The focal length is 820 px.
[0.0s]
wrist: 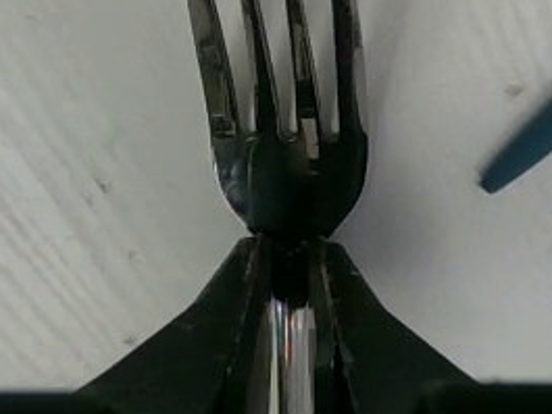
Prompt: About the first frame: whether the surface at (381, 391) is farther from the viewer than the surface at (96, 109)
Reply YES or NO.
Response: NO.

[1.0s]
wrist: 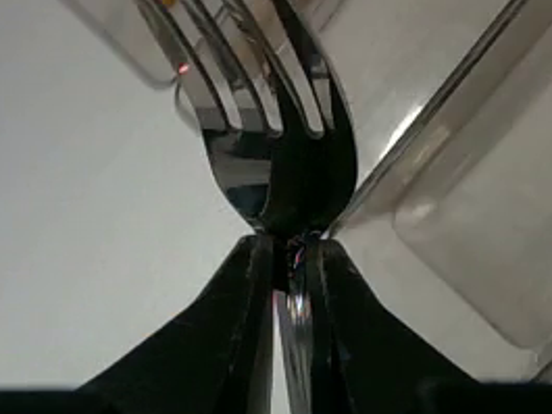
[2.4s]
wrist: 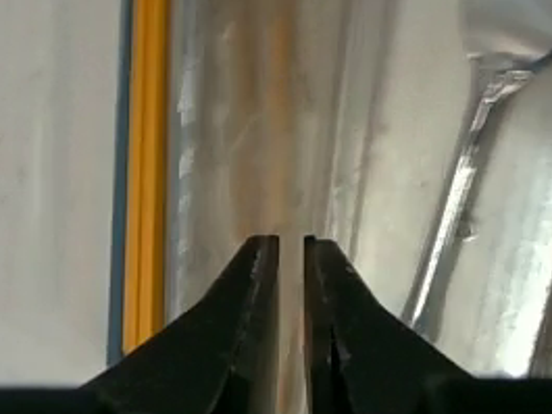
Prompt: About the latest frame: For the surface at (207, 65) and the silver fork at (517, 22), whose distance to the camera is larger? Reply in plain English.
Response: Between the surface at (207, 65) and the silver fork at (517, 22), the more distant from the lens is the surface at (207, 65).

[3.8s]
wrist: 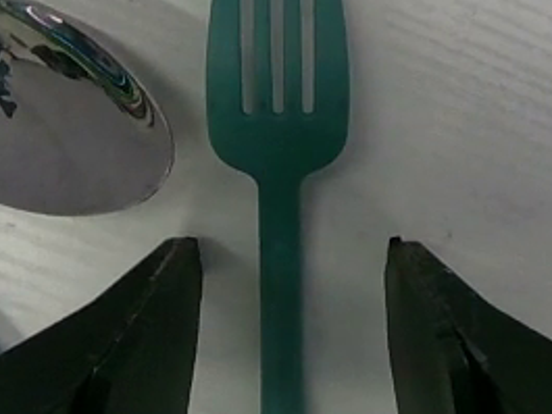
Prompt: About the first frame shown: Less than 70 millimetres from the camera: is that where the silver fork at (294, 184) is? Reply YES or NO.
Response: NO.

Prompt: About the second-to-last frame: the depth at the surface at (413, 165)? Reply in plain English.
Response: The surface at (413, 165) sits 207 millimetres from the camera.

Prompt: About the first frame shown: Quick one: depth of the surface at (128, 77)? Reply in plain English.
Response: Measured from the camera, the surface at (128, 77) is 136 millimetres away.

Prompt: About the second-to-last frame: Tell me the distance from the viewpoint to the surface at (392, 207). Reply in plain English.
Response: By my estimate, the surface at (392, 207) is 215 millimetres from the camera.

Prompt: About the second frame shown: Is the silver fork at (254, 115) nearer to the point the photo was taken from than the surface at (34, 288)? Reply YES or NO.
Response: YES.

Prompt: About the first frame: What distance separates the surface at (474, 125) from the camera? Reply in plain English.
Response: The range from the camera to the surface at (474, 125) is 134 millimetres.

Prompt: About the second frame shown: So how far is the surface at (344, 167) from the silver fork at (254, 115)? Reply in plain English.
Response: The surface at (344, 167) and the silver fork at (254, 115) are 17 millimetres apart.

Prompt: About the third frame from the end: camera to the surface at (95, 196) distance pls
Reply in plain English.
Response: The distance between the lens and the surface at (95, 196) is 391 millimetres.

